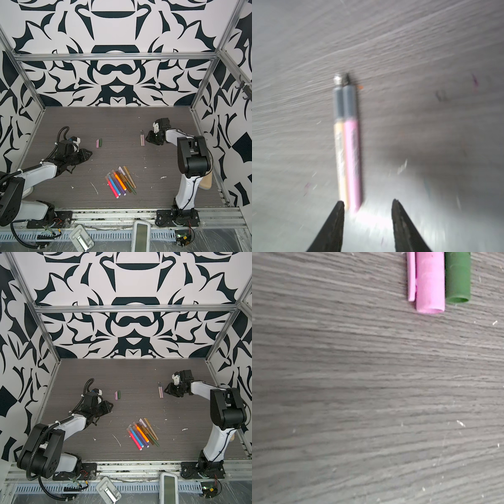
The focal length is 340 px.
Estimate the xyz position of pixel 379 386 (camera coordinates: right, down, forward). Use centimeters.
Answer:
(0.2, 0.3, 15.0)

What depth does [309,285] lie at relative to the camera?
0.446 feet

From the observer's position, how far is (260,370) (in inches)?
5.10

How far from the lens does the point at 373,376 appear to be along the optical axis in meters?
0.15

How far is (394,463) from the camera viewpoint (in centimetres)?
15.4

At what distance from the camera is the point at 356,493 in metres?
0.15

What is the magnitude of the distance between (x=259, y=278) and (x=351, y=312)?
0.04 m

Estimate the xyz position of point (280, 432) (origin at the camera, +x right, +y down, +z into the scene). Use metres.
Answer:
(-0.033, 0.017, 0.133)

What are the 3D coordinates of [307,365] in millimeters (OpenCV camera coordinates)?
(-25, -5, 136)

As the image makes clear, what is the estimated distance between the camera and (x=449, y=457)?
168 millimetres

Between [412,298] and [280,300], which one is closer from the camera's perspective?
[280,300]

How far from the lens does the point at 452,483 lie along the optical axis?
169mm

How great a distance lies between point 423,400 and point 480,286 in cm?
7.0

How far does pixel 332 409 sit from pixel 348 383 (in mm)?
11

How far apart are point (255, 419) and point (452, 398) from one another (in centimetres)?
8.8

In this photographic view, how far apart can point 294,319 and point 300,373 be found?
19 mm

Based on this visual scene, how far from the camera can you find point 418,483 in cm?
15.9

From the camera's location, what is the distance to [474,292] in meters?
0.18

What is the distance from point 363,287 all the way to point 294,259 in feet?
0.10
